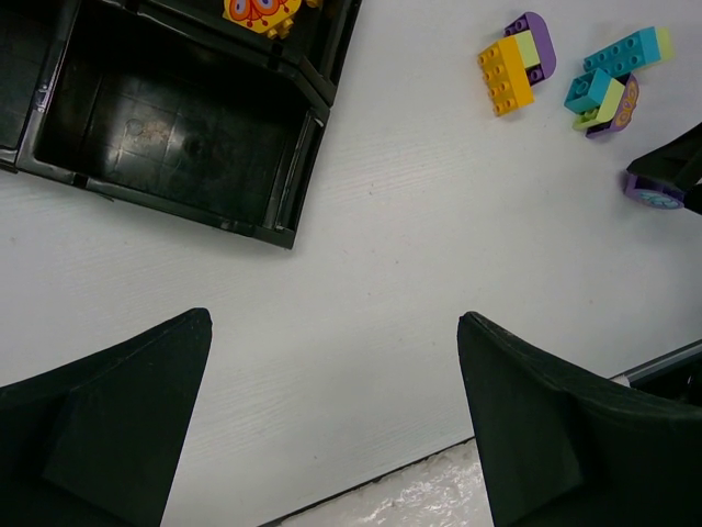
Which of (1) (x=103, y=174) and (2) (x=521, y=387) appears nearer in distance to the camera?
(2) (x=521, y=387)

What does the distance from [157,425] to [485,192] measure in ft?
1.255

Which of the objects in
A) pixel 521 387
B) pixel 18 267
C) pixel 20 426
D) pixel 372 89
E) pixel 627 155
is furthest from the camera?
pixel 627 155

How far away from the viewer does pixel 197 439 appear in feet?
1.185

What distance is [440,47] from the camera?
15.82 inches

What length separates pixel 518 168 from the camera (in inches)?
17.00

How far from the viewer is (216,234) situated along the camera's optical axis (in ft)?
1.169

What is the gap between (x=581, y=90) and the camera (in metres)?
0.431

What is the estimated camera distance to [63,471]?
0.074 m

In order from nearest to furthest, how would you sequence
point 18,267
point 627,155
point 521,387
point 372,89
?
point 521,387, point 18,267, point 372,89, point 627,155

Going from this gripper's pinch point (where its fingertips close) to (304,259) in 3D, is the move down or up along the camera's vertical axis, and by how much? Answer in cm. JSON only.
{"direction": "up", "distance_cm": 2.6}

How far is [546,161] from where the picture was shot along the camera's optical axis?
44.1 centimetres

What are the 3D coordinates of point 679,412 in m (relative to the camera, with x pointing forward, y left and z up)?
(0.063, -0.049, -0.021)

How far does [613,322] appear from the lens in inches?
18.74

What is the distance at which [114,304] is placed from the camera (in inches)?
13.31

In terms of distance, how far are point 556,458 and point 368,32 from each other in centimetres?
39.3

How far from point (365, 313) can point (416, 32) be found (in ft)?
0.866

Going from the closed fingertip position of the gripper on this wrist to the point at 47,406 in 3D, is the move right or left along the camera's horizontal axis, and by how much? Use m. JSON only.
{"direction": "left", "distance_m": 0.044}

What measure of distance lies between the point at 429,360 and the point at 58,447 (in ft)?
1.219

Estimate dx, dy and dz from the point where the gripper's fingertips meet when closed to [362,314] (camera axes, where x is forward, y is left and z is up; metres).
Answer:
(0.246, -0.020, -0.024)

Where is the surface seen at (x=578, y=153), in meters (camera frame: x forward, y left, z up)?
(0.451, -0.246, 0.124)

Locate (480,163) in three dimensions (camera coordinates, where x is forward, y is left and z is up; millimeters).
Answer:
(420, -132, 105)

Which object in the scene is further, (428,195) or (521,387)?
(428,195)

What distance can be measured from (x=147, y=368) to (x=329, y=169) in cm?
29.9

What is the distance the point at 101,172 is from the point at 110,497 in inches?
11.79

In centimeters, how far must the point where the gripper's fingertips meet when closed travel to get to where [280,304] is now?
23.1
